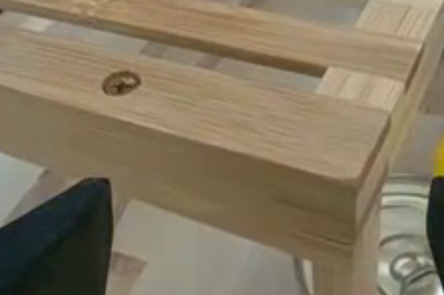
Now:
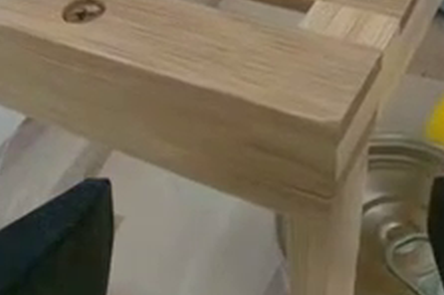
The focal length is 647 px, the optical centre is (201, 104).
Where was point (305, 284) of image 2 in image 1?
out of view
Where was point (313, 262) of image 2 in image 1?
out of view
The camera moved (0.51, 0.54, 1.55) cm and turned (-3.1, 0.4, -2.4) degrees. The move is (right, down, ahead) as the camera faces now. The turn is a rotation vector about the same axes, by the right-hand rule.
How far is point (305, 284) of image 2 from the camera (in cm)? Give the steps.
In image 1: out of view, so can't triangulate
Depth by eye ≈ 13.1 cm
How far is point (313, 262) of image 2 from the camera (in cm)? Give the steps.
In image 1: out of view, so can't triangulate
Depth by eye ≈ 12.5 cm
